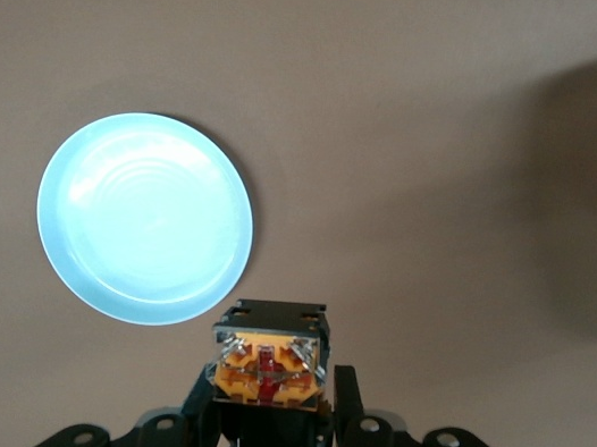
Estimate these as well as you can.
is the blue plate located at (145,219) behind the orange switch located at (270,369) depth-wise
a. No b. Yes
b

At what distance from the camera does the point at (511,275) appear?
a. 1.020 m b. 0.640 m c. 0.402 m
c

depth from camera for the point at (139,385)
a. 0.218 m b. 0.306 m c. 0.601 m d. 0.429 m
d

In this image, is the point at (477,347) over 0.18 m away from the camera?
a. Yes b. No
a

